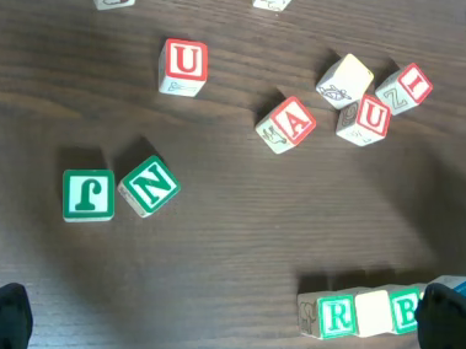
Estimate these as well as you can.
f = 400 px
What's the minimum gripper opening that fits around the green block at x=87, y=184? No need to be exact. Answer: It's about 0.03 meters across.
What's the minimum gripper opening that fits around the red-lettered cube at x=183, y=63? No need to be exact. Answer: It's about 0.03 meters across.
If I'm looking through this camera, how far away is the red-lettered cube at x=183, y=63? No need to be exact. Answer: Estimated at 0.29 meters.
